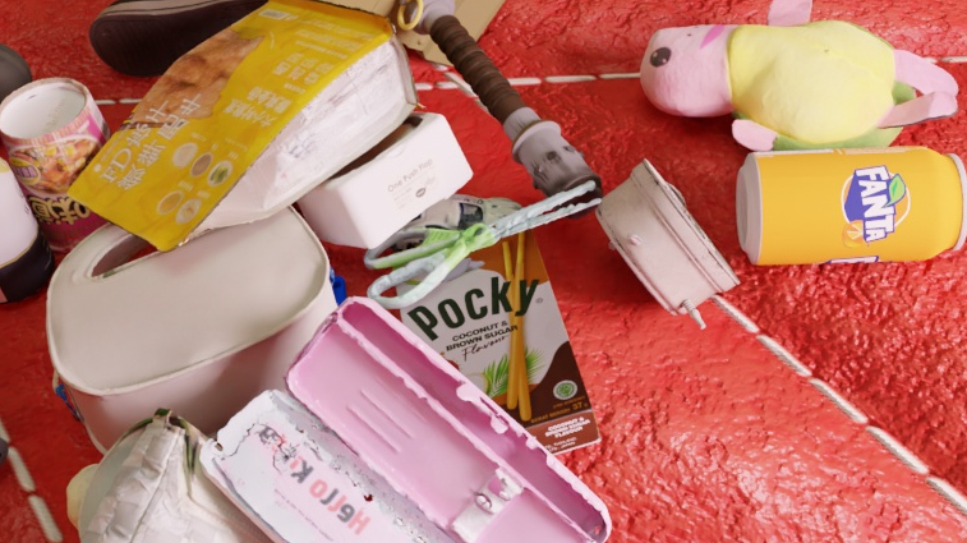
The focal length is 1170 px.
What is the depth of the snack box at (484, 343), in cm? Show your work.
Opposite edges: (492, 244), (565, 453)
Actual size ≈ 14.4 cm
Size in pixels = √((565 − 492)² + (453 − 244)²) = 221 px
Distance from the camera = focal length × actual size ÷ size in pixels = 1170 × 14.4 ÷ 221 = 76.2 cm
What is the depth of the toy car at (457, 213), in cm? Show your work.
Opposite edges: (406, 227), (521, 205)
Actual size ≈ 8.7 cm
Size in pixels = √((521 − 406)² + (227 − 205)²) = 117 px
Distance from the camera = focal length × actual size ÷ size in pixels = 1170 × 8.7 ÷ 117 = 87.0 cm
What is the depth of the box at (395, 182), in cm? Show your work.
Opposite edges: (320, 238), (455, 136)
Actual size ≈ 12.3 cm
Size in pixels = √((455 − 320)² + (238 − 136)²) = 169 px
Distance from the camera = focal length × actual size ÷ size in pixels = 1170 × 12.3 ÷ 169 = 85.2 cm
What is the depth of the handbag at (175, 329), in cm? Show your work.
Opposite edges: (46, 307), (336, 307)
Actual size ≈ 19.7 cm
Size in pixels = 336 − 46 = 290 px
Distance from the camera = focal length × actual size ÷ size in pixels = 1170 × 19.7 ÷ 290 = 79.5 cm
